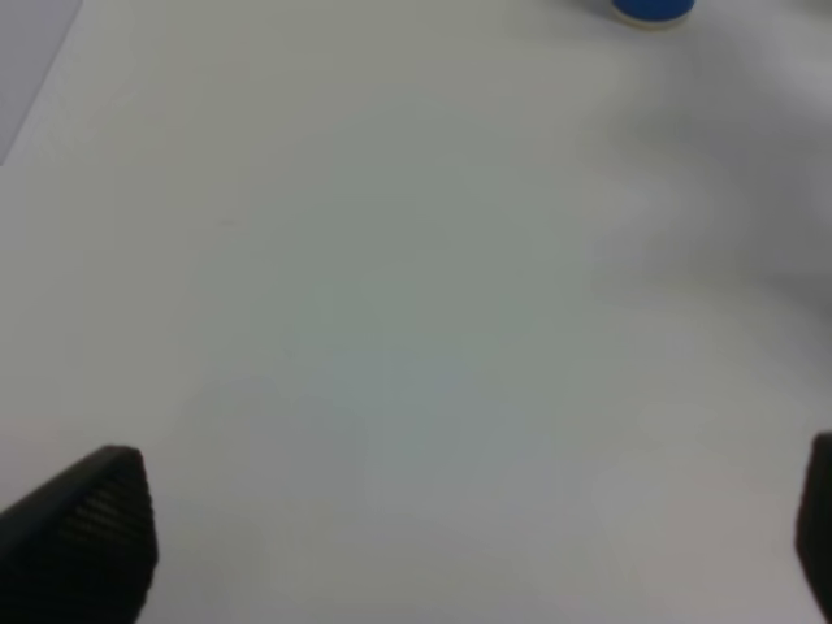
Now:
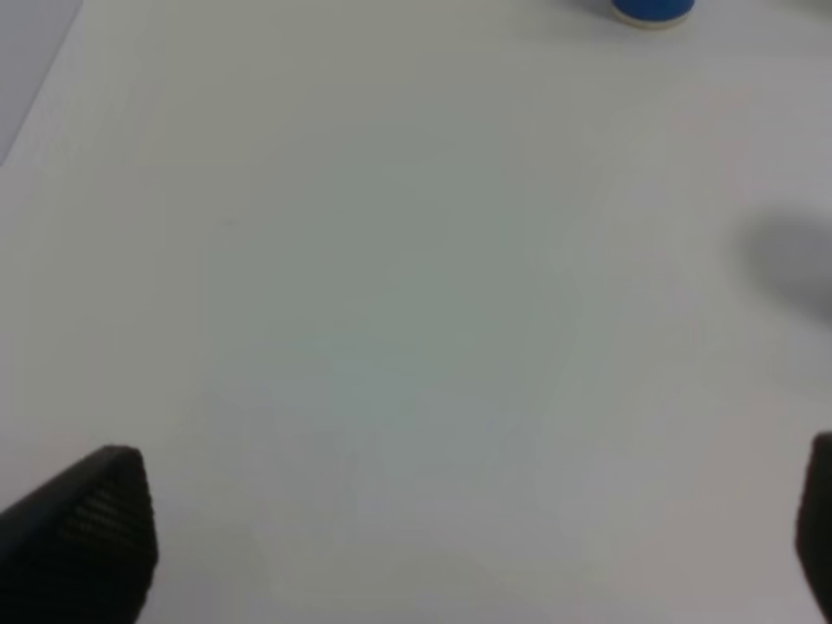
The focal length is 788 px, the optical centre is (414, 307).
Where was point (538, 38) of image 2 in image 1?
[539, 37]
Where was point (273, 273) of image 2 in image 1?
[274, 270]
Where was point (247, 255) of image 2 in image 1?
[248, 252]
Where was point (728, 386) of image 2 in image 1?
[729, 383]
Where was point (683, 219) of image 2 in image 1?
[683, 216]
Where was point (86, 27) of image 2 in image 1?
[88, 26]
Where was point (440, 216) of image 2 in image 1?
[440, 213]
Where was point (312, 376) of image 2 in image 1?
[313, 372]
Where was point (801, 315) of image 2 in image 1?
[802, 312]
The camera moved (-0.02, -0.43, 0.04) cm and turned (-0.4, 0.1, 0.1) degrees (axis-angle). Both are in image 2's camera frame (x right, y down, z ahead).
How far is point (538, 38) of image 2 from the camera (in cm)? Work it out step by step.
Match in image 1: (539, 37)
Lens distortion: small
With the camera's turn undone = (539, 37) rotated by (0.4, -0.1, -0.1) degrees = (537, 31)
Parallax in y = 31 - 38 = -7 px, too small to triangulate
Depth ≈ 52.6 cm
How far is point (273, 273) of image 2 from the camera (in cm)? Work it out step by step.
Match in image 1: (274, 270)
Lens distortion: small
With the camera's turn undone = (274, 270) rotated by (0.4, -0.1, -0.1) degrees = (272, 265)
Parallax in y = 265 - 273 = -8 px, too small to triangulate
Depth ≈ 42.4 cm
